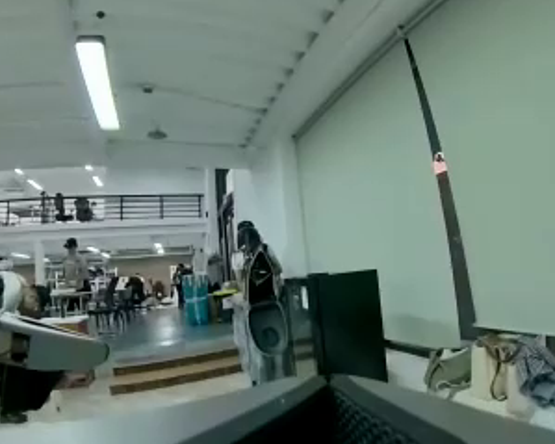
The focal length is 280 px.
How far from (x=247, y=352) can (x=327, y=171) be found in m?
1.835

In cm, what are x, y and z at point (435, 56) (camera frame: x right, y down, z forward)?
(89.2, -100.4, 137.4)

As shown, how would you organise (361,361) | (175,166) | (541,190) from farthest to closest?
(175,166) > (361,361) > (541,190)

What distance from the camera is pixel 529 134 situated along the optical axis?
91.6 cm

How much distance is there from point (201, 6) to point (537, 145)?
220.7 cm

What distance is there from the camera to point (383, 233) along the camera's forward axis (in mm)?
1846

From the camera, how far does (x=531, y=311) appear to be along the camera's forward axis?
91.7 cm

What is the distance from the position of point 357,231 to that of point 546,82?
5.147 feet

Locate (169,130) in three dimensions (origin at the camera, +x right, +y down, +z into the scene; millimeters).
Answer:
(-1333, -1108, 3375)

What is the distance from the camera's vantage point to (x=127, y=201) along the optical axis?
5912 millimetres

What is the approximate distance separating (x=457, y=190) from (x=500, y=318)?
71.4 centimetres

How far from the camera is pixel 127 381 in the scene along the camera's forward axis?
2565 millimetres

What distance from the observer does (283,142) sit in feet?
10.242

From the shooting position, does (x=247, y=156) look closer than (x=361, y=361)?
No

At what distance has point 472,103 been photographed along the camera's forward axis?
46.63 inches

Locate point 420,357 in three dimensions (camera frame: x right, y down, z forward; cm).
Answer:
(92.7, 90.7, 158.4)

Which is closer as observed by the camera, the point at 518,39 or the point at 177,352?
the point at 518,39

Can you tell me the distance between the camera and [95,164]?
11.185ft

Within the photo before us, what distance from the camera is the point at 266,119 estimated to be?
10.596 ft

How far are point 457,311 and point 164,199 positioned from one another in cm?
602.2

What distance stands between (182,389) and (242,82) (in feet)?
9.928

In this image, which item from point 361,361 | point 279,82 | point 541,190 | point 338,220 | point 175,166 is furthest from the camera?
point 175,166

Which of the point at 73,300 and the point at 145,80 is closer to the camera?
the point at 145,80
